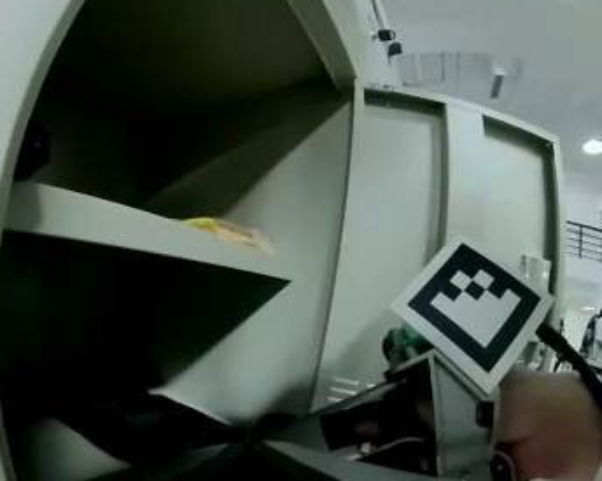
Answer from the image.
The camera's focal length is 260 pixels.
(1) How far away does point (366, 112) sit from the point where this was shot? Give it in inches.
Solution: 12.0 inches
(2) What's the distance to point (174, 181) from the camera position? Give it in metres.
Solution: 0.416 metres
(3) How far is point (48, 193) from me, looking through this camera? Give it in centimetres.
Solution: 8.0 centimetres
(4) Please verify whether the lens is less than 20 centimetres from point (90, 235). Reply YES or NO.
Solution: YES
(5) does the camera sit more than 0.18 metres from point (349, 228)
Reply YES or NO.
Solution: YES
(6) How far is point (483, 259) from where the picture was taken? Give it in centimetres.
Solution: 13.6 centimetres
